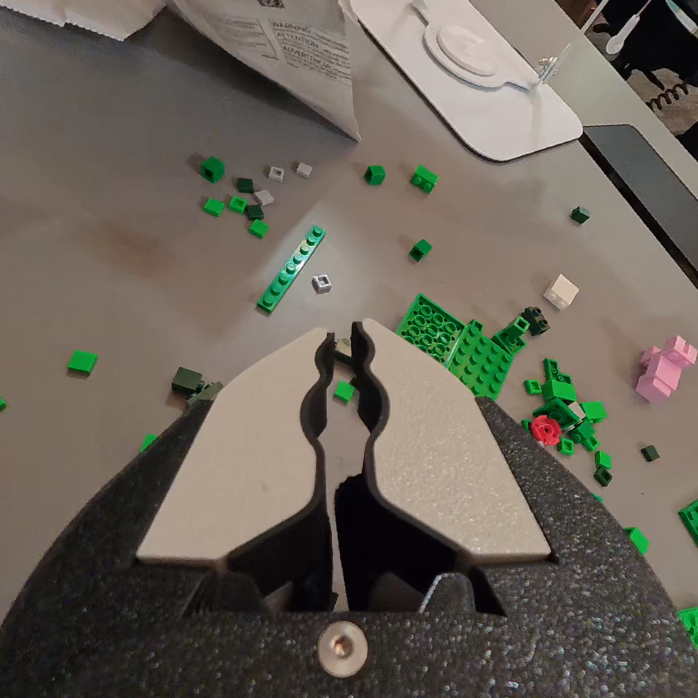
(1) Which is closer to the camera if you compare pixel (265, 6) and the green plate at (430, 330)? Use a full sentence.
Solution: Looking at pixel (265, 6) and the green plate at (430, 330), the camera sits closer to pixel (265, 6).
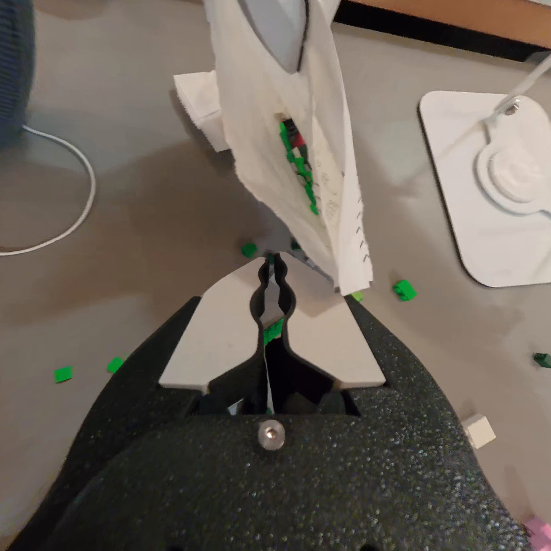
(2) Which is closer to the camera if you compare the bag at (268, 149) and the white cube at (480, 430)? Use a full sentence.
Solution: Looking at the bag at (268, 149) and the white cube at (480, 430), the camera sits closer to the bag.
